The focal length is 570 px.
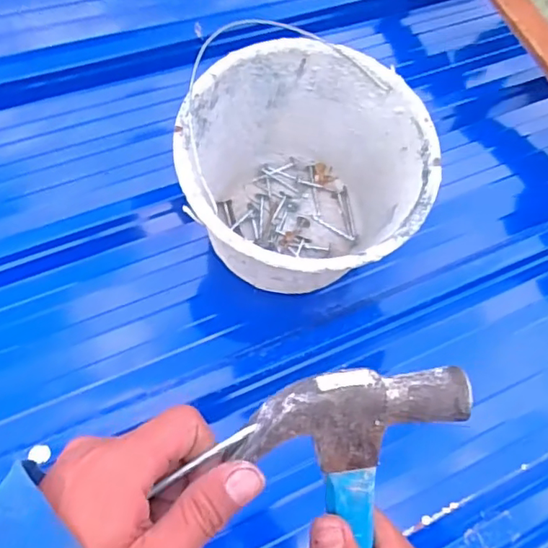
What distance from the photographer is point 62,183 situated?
84.2 cm

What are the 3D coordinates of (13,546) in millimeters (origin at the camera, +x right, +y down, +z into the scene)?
(-101, 106, 222)

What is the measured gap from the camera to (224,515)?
0.25 m

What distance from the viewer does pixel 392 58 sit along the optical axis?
3.202 ft

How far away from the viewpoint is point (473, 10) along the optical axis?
37.77 inches

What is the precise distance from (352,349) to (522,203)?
0.35 meters

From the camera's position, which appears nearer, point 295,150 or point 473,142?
point 295,150

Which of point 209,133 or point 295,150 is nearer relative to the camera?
point 209,133

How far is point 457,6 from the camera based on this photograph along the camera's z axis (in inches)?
38.10

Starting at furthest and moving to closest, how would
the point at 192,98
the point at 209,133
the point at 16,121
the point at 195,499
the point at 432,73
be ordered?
the point at 432,73 > the point at 16,121 > the point at 209,133 > the point at 192,98 > the point at 195,499

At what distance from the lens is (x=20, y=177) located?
32.12 inches

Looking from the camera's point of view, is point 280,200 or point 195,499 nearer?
point 195,499

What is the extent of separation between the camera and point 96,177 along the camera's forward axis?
0.86m

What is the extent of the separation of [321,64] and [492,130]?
0.40 metres

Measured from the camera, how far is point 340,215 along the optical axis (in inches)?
28.18

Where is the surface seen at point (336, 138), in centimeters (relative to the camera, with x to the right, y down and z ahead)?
(7.6, -16.6, 69.6)

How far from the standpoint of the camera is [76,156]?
839 mm

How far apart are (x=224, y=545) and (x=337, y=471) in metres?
0.33

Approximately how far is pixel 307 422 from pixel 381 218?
422mm

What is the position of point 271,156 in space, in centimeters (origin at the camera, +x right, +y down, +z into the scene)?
(-0.3, -15.3, 74.5)

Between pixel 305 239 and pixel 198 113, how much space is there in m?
0.20

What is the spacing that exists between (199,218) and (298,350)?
198 millimetres

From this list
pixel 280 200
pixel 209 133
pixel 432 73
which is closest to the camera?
pixel 209 133
